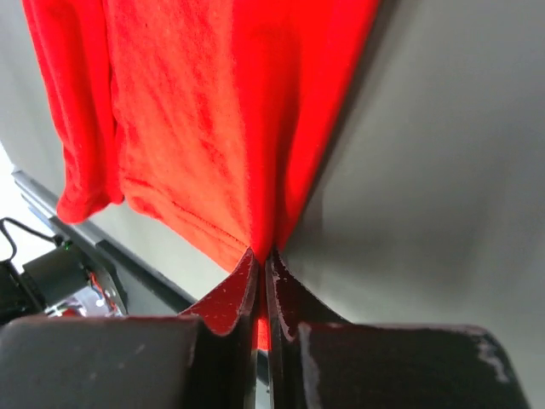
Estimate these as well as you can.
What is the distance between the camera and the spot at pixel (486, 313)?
0.092 meters

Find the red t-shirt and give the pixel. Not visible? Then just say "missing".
(214, 112)

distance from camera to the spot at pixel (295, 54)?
0.096 meters

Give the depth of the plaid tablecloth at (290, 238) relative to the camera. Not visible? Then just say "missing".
missing

